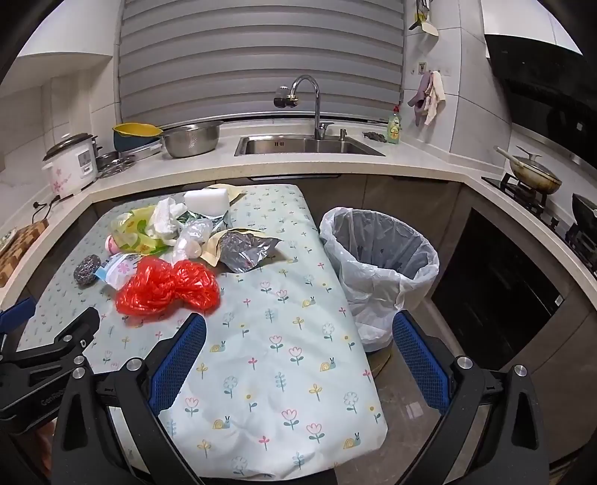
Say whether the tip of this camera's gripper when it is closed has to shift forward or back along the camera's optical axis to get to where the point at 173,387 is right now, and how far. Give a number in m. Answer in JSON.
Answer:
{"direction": "back", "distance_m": 0.058}

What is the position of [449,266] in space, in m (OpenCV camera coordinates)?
(0.764, 0.080, 1.004)

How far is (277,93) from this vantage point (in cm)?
80.3

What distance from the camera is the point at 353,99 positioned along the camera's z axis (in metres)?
1.105

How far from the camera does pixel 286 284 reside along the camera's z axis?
34.9 centimetres

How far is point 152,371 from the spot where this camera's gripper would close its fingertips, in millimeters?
86

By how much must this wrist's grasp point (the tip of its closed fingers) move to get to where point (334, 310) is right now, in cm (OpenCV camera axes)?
(4.7, 4.6, 18.0)

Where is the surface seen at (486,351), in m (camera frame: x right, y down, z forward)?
(0.849, 0.457, 0.724)

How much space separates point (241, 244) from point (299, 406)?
10.06 inches

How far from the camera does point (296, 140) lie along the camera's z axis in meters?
1.085

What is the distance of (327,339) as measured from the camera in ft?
0.899

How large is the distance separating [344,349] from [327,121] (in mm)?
1218

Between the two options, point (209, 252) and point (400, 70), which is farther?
point (400, 70)

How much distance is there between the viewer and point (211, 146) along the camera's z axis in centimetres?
80.6

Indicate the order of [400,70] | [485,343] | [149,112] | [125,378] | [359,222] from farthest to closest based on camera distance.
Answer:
[400,70]
[149,112]
[485,343]
[359,222]
[125,378]

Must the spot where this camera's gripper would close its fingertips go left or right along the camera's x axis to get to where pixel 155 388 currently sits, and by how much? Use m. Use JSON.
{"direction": "left", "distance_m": 0.052}

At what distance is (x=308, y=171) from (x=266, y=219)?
280mm

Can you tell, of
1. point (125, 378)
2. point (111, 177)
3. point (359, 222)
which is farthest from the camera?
point (111, 177)

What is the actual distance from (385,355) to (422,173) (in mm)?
663

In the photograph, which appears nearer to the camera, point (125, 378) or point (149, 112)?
point (125, 378)

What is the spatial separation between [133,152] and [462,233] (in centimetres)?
158.3

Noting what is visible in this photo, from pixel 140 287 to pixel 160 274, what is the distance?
0.034 m

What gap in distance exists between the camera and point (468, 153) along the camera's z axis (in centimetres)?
88.2

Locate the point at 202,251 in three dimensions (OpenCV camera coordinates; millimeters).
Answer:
(-170, 1, 379)

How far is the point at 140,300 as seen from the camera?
24.8 centimetres

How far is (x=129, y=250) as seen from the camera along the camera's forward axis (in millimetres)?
337

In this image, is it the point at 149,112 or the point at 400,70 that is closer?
the point at 149,112
